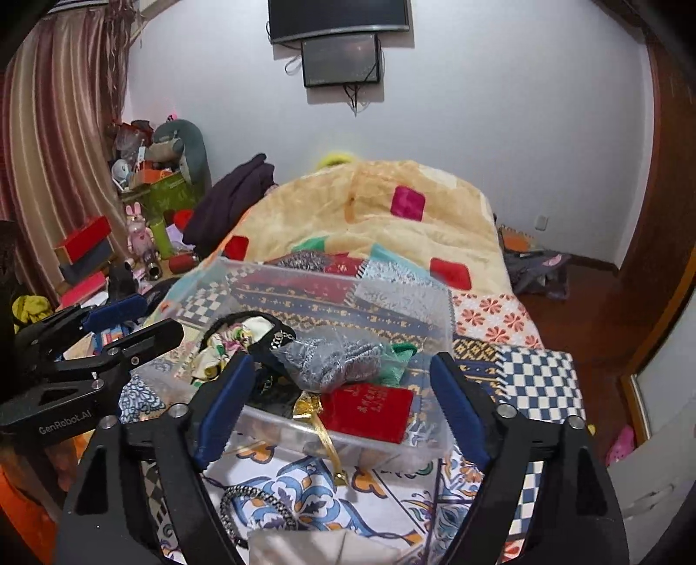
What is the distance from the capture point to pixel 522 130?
1026 millimetres

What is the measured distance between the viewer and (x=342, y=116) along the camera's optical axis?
125.0 centimetres

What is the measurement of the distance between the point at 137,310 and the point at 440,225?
0.64m

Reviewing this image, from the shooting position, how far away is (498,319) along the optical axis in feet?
1.28

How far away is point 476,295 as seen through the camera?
0.45 meters

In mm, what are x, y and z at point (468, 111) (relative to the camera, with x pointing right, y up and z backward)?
(674, 926, -1067)

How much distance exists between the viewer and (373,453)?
5.64 inches

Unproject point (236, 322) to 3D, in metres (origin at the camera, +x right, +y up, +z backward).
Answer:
(-0.107, -0.035, -0.263)

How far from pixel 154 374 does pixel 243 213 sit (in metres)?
0.71

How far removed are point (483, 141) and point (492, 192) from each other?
0.31 m

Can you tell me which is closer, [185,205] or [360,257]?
[360,257]

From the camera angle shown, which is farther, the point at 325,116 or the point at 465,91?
the point at 325,116

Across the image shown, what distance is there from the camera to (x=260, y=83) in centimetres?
117.6

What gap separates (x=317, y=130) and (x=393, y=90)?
481 mm

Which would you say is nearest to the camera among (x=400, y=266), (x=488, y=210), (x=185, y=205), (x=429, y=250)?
(x=400, y=266)

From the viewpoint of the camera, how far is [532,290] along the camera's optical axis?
1.14 metres

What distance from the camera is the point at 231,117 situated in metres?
1.33

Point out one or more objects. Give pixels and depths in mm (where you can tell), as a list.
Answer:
- clear bag [344,360]
- pale cloth [312,548]
- red pouch [370,409]: 167 mm
- black chain [256,503]
- green cloth [400,360]: 241 mm
